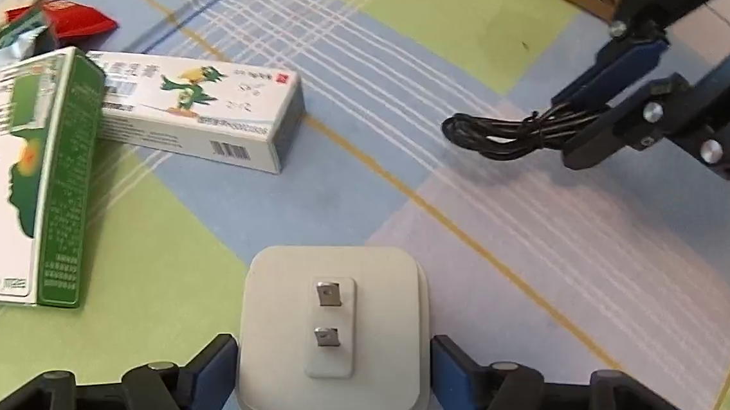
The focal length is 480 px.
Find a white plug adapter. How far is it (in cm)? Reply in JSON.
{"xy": [332, 343], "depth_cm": 13.6}
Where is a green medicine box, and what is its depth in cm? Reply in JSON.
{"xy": [28, 185], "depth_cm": 17.0}
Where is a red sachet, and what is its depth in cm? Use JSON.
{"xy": [77, 14], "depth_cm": 24.1}
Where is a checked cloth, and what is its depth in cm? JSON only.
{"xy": [408, 31], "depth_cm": 24.6}
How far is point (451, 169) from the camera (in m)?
0.209
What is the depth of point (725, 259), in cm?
18.1
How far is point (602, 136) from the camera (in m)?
0.158
